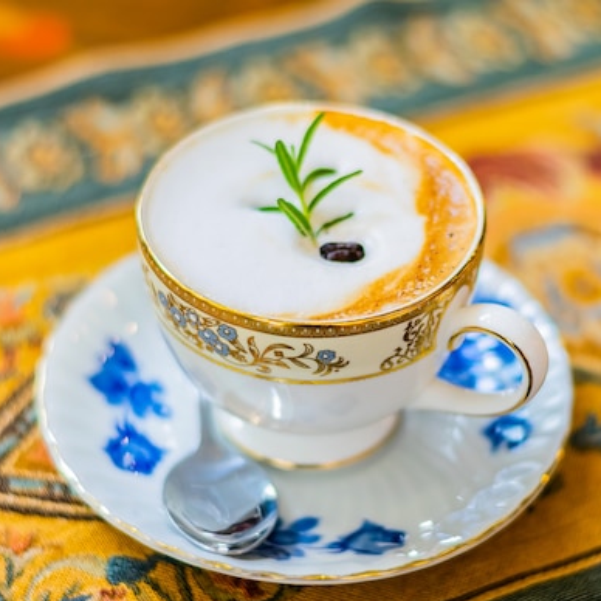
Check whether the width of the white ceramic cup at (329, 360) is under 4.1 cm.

No

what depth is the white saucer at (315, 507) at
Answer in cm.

42.0 cm

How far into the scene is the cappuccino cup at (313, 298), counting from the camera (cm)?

39.4 cm

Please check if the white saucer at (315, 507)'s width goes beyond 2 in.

Yes

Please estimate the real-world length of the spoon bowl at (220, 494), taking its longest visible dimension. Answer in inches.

1.6 in

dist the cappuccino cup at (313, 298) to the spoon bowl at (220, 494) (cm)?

5.9 cm

